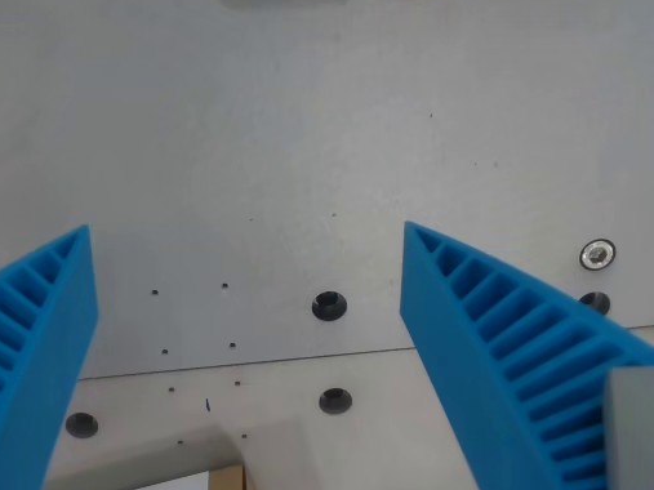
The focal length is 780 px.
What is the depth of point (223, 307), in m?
0.400
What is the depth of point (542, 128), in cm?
36.2
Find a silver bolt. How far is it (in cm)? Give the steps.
Position in the image: (597, 254)
Edge pixels: (579, 254), (614, 254)
Size in pixels = 614 - 579 = 35 px
Real size ≈ 1.7 cm
Depth = focal length * real size / size in pixels = 780 * 1.7 / 35 = 37.9 cm
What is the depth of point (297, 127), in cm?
35.9
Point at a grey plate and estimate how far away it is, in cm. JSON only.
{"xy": [254, 129], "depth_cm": 36.0}
